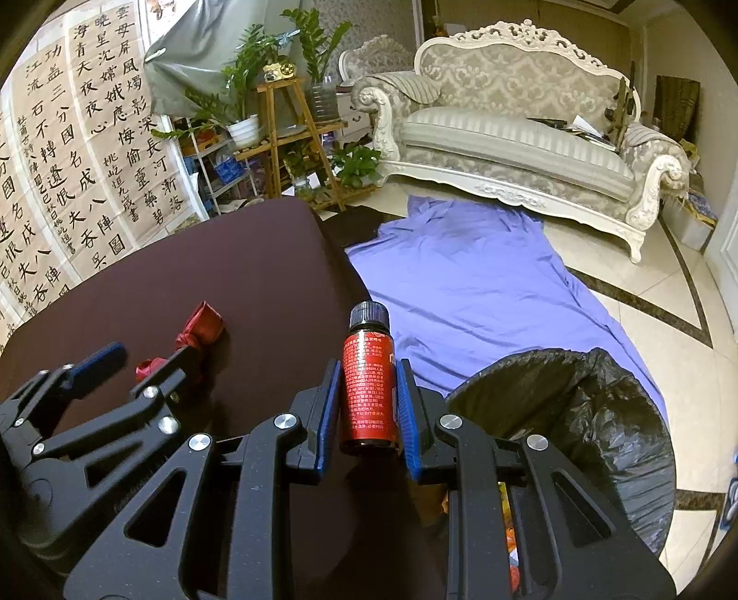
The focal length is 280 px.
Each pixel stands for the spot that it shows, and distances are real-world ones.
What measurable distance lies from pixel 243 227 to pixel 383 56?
3.46 metres

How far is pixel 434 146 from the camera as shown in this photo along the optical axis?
4.250 ft

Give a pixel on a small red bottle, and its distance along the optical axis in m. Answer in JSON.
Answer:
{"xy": [369, 393], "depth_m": 0.105}

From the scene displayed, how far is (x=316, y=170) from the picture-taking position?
4.497ft

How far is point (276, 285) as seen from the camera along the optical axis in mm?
201

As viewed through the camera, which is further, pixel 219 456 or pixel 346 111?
pixel 346 111

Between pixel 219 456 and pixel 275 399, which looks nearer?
pixel 219 456

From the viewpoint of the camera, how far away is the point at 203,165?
1.11m

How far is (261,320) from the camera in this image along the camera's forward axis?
177 millimetres

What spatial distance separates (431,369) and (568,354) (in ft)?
2.07

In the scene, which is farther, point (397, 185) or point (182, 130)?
point (397, 185)

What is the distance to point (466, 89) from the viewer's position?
1423 millimetres

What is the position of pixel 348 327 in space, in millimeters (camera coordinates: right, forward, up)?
(-13, 168, -17)

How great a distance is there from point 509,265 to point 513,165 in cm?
52.4

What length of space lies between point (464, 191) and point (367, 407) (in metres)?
1.63

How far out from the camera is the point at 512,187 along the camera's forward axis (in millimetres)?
1220

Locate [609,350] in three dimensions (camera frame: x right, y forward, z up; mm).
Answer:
(840, 728, -183)

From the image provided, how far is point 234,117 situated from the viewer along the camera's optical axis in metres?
1.01

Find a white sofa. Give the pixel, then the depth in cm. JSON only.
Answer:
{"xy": [508, 139], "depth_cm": 105.7}
